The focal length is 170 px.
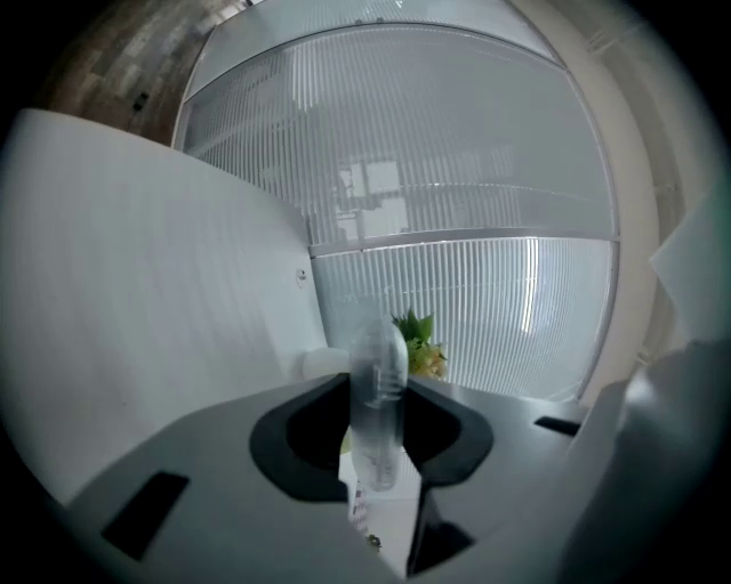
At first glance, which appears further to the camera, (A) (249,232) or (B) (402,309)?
(B) (402,309)

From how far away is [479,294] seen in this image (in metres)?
0.506

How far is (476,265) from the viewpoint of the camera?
48.4cm

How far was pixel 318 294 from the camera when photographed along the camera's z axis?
1.801 feet

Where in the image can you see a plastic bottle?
(378, 358)

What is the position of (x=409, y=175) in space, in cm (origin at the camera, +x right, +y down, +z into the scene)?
(12.3, -34.0, 43.4)

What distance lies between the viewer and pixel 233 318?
0.221 meters

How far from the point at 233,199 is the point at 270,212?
0.356 feet

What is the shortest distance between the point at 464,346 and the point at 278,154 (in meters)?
0.905

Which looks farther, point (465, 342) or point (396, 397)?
point (465, 342)

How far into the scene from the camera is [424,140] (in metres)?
0.400

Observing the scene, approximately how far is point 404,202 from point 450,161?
0.197 meters

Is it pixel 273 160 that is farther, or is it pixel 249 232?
pixel 273 160

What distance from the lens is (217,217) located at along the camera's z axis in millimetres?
197

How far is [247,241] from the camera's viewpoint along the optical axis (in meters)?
0.264

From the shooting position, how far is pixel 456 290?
50.9 cm

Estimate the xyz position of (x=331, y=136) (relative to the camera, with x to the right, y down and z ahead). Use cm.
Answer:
(-10.5, -47.7, 41.3)

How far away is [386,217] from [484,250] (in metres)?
0.323
